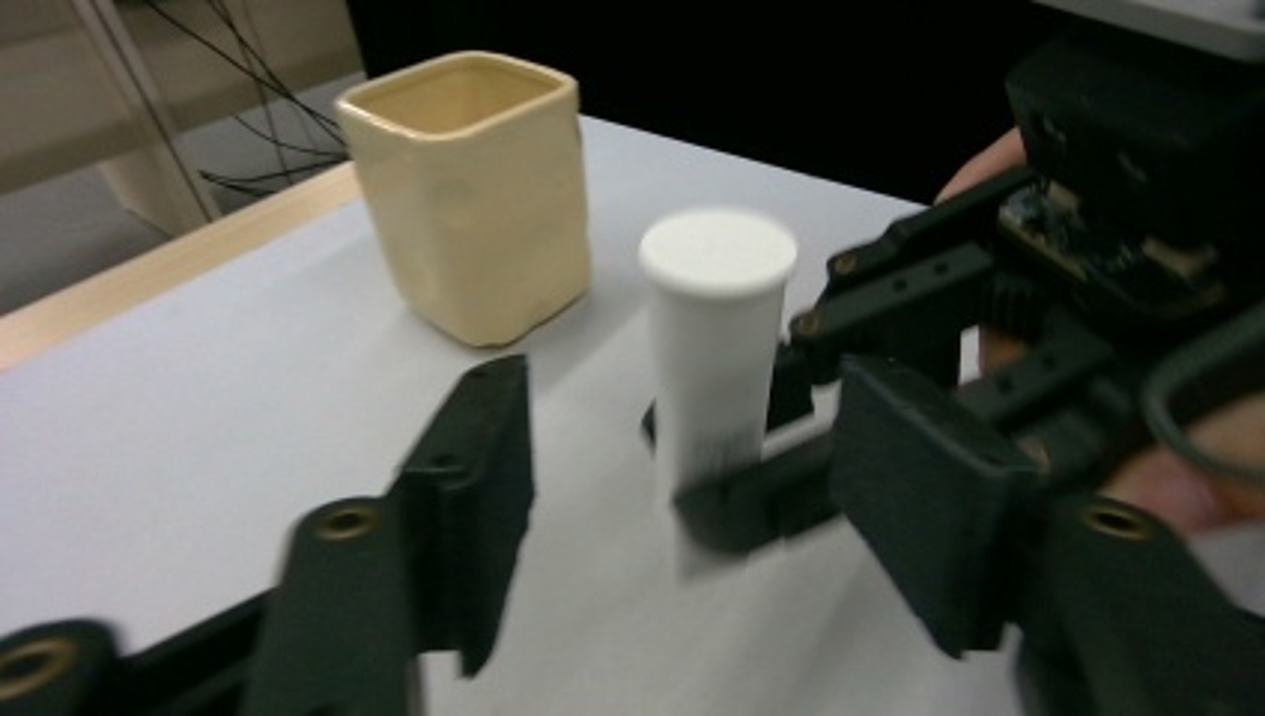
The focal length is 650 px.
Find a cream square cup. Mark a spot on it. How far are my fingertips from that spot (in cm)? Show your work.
Where the fingertips would meet: at (687, 401), depth ≈ 11.4 cm
Cream square cup: at (469, 192), depth ≈ 25.5 cm
Ahead = object depth - fingertip depth = 25.5 - 11.4 = 14.1 cm
Right of the fingertips ≈ -7.3 cm
Down from the fingertips ≈ -7.3 cm
Total distance = √(ahead² + right² + down²) = √(14.1² + (-7.3)² + (-7.3)²) = 17.5 cm
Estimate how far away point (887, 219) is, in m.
0.399
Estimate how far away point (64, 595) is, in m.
0.231
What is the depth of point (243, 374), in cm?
31.5
